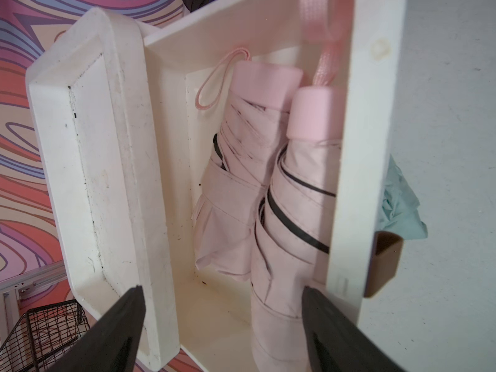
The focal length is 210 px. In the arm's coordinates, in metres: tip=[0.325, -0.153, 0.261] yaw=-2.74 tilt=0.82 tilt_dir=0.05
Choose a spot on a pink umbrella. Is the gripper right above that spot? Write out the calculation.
Pink umbrella: at (290, 232)
Where the gripper would land: (268, 263)
Gap right in the picture ≈ 0.011 m
Gap up in the picture ≈ 0.021 m
Picture right, in the arm's axes = (cos(yaw), sin(yaw)) = (cos(-2.74), sin(-2.74)) = (-0.920, -0.391)
Picture up, in the arm's axes = (-sin(yaw), cos(yaw)) = (0.391, -0.920)
Move = gap right × picture right + gap up × picture up = 0.011 × (-0.920, -0.391) + 0.021 × (0.391, -0.920) = (-0.002, -0.024) m
New position = tip + move = (0.325, -0.153) + (-0.002, -0.024) = (0.323, -0.177) m
Distance to move = √((-0.002)² + (-0.024)²) = 0.024 m
Lined up (within 0.02 m)? 0.024 ≥ 0.02, so no
